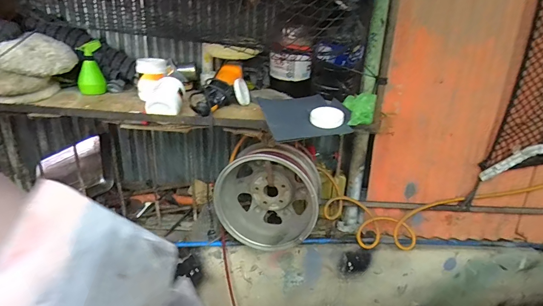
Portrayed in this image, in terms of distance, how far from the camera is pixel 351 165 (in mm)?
1366

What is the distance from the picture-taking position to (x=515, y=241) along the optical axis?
141.9cm

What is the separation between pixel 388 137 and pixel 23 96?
132.7 cm

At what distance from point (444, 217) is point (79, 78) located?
153.7 cm

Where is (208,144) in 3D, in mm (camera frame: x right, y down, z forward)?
(-292, -41, 1499)

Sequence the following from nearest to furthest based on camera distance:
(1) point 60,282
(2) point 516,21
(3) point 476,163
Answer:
(1) point 60,282
(2) point 516,21
(3) point 476,163

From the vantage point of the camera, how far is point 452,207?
4.481 feet

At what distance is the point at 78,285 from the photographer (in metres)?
0.187

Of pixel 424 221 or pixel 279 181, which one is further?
pixel 424 221

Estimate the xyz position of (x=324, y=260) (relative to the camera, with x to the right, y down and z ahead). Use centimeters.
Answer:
(22.4, 45.5, 137.0)

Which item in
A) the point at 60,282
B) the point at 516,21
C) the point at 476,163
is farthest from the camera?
the point at 476,163

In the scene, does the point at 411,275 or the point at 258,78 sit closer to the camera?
the point at 258,78

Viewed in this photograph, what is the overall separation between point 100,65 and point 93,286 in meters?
1.216

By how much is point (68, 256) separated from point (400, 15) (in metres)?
1.428

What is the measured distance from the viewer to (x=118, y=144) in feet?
4.929

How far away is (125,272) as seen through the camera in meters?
0.207

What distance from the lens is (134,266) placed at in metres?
0.214

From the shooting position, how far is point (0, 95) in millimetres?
996

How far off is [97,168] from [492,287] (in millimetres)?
1851

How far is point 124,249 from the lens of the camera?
0.707 ft

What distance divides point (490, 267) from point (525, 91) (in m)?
0.749

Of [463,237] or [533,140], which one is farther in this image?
[463,237]

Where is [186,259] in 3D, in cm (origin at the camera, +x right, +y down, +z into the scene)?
(-36.0, 45.0, 136.5)
